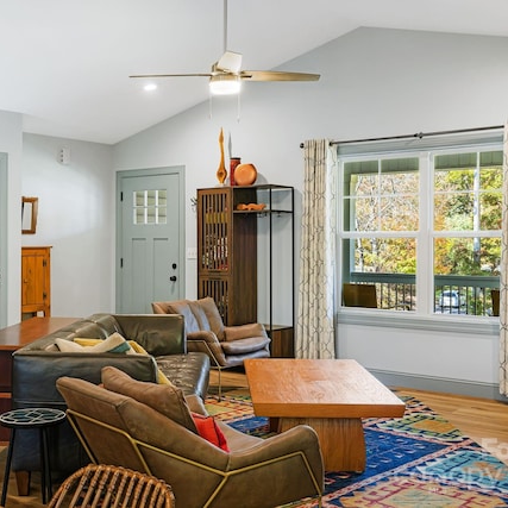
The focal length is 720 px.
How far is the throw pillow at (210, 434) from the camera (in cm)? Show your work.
Edges: (192, 413), (228, 451)
True span: about 21.3 cm
Span in pixels = sqrt((228 - 192)^2 + (451 - 413)^2) = 52 px
Depth = focal length * true span / span in pixels = 720 * 21.3 / 52 = 294.9 cm
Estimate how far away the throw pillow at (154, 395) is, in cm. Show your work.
Edges: (101, 370), (192, 416)
True span: about 39.1 cm
Span in pixels = sqrt((192 - 101)^2 + (416 - 370)^2) = 102 px
Depth = focal length * true span / span in pixels = 720 * 39.1 / 102 = 276.0 cm
